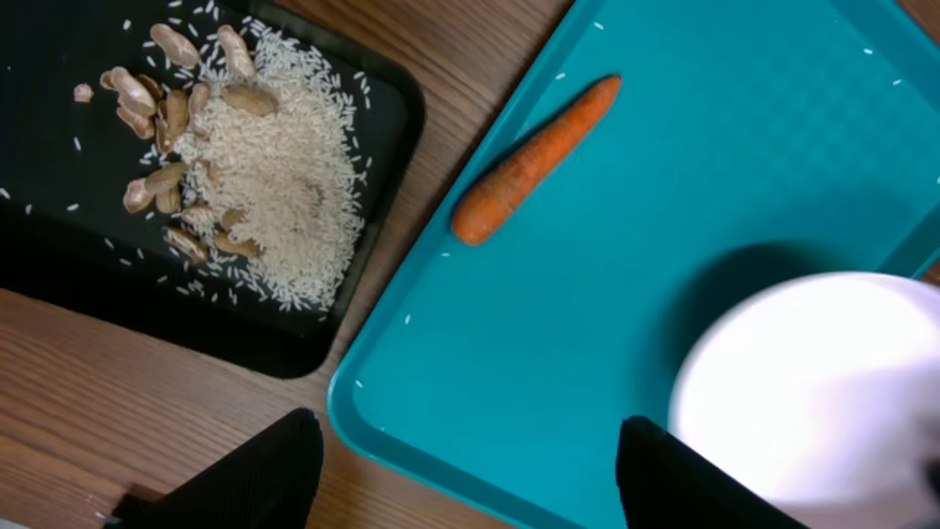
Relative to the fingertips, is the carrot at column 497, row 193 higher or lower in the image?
higher
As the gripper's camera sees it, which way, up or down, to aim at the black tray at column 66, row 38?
up
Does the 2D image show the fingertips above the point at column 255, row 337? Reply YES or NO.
NO
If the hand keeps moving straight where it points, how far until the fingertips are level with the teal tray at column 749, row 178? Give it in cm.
23.1 centimeters
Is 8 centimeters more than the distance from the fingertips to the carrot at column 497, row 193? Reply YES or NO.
NO
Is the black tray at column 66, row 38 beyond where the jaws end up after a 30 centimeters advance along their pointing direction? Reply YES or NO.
NO
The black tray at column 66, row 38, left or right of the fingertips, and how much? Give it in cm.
21.1 centimeters left
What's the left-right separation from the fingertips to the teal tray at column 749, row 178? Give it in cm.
18.1 centimeters right
